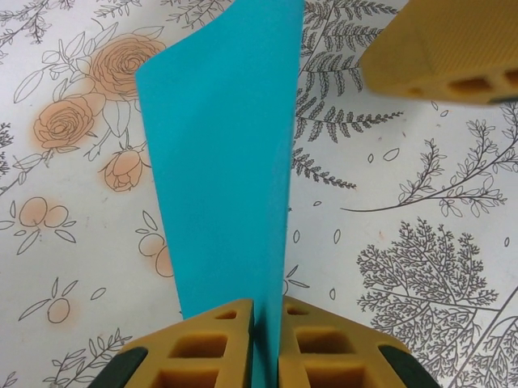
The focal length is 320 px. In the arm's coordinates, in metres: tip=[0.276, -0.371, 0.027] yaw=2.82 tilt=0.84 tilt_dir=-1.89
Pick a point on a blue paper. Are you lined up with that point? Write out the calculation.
Blue paper: at (223, 145)
Spot straight below the gripper: (262, 312)
Error right in the image ~ -0.014 m
Error up in the image ~ 0.060 m
Image right, in the arm's axes = (cos(yaw), sin(yaw)) = (cos(2.82), sin(2.82)) = (-0.949, 0.316)
Image up, in the arm's axes = (-sin(yaw), cos(yaw)) = (-0.316, -0.949)
Move = error right * image right + error up * image up = -0.014 * (-0.949, 0.316) + 0.060 * (-0.316, -0.949) = (-0.006, -0.061) m
Goal = tip + move = (0.276, -0.371) + (-0.006, -0.061) = (0.270, -0.432) m
Distance to move = sqrt((-0.006)**2 + (-0.061)**2) = 0.061 m
Lined up (within 0.02 m)? 0.061 >= 0.02, so no
